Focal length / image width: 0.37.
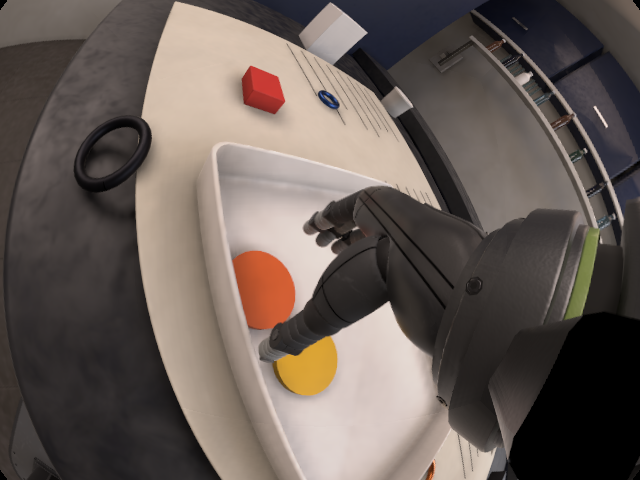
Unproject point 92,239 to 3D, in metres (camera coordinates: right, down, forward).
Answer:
(-0.193, 0.000, 0.136)

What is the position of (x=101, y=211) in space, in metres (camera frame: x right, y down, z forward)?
(-0.195, -0.025, 0.148)

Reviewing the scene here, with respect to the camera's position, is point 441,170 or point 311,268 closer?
point 311,268

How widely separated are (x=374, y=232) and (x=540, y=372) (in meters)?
0.08

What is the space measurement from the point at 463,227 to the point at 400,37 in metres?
1.94

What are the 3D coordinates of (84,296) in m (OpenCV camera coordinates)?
(-0.185, 0.044, 0.117)

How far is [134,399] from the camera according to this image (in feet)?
0.37

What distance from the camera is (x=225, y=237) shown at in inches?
5.78

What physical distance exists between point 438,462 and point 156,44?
0.90 meters

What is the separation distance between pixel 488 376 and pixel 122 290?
0.727ft

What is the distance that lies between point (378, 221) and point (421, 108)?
2.56 meters

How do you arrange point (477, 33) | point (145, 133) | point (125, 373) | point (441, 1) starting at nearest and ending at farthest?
point (125, 373) → point (145, 133) → point (441, 1) → point (477, 33)

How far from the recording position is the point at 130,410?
10.6 centimetres

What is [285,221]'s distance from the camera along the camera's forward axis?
249 millimetres

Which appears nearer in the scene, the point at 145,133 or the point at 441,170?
the point at 145,133

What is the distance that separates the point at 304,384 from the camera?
0.18 metres

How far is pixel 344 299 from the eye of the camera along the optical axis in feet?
0.27

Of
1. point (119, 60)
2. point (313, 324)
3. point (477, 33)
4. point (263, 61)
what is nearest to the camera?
point (313, 324)

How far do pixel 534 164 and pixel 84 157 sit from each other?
95.90 inches

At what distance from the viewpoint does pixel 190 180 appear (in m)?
0.20

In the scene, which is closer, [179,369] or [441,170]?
[179,369]

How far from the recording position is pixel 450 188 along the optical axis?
103.2cm

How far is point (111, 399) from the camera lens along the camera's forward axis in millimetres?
100
